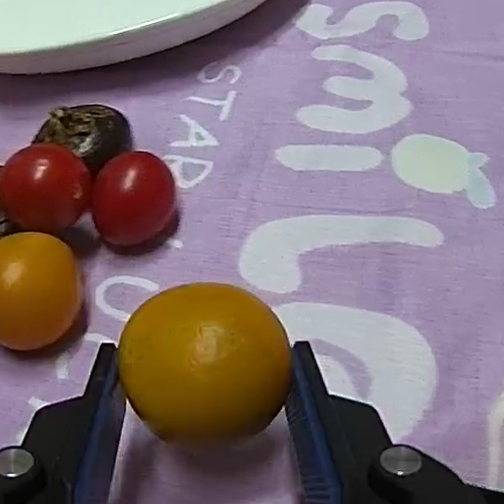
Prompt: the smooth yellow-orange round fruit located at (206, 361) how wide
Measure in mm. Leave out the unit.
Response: 35

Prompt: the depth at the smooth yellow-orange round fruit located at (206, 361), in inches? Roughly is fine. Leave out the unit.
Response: 4

